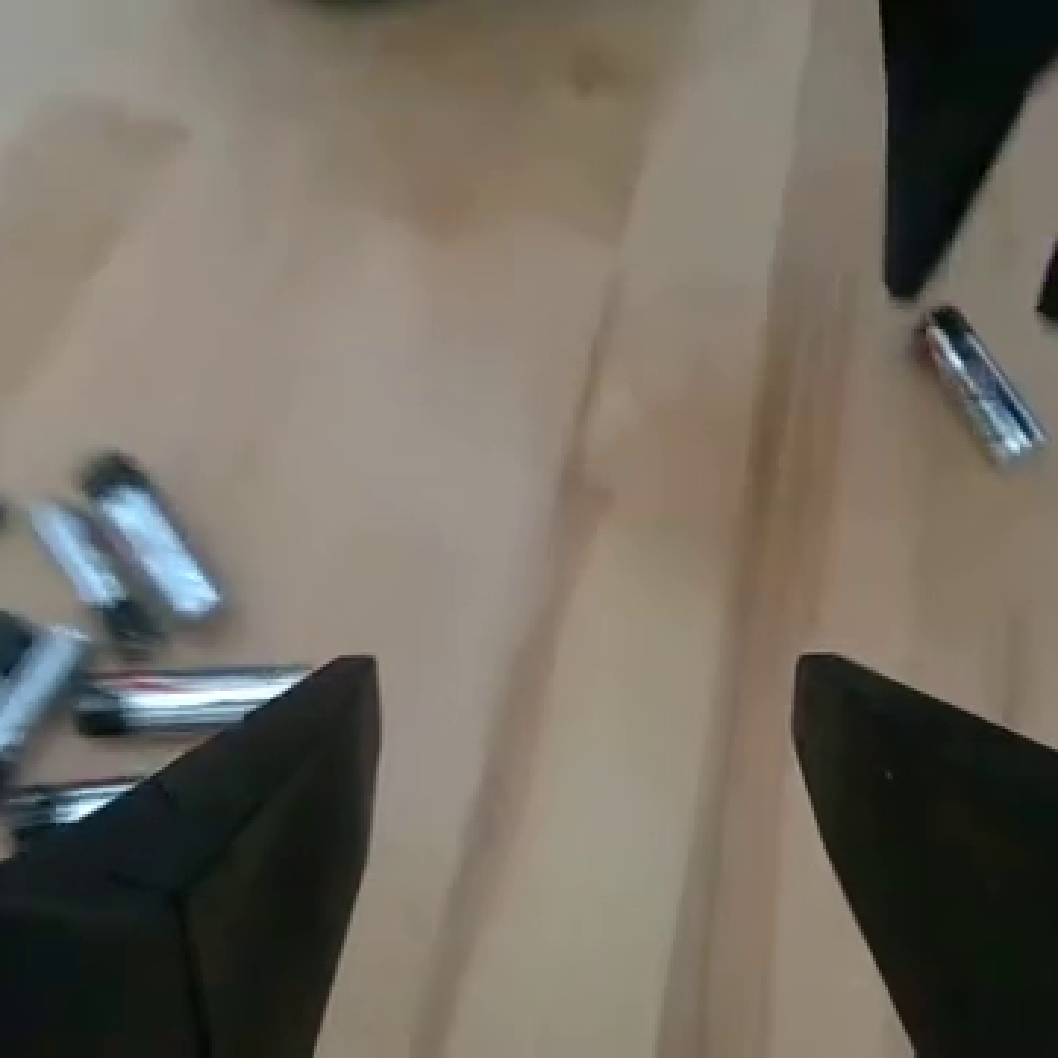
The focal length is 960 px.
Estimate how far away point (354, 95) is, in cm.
31.4
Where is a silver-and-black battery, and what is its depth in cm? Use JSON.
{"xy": [988, 401], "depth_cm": 26.9}
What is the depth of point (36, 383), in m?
0.253
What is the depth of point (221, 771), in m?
0.075
